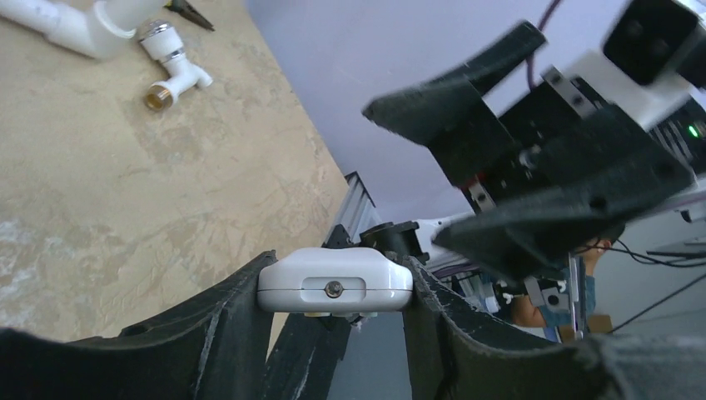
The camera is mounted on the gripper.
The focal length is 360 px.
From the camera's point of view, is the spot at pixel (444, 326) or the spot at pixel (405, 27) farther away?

spot at pixel (405, 27)

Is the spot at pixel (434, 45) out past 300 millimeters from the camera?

yes

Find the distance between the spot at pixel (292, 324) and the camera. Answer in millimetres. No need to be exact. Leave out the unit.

446

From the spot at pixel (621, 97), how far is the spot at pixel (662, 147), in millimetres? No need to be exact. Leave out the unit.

49

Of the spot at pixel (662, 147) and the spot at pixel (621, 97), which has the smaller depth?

spot at pixel (662, 147)

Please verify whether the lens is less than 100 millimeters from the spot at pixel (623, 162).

no

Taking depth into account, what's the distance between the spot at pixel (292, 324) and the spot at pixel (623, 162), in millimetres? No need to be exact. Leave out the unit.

384

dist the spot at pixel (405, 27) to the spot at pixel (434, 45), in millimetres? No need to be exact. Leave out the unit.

64

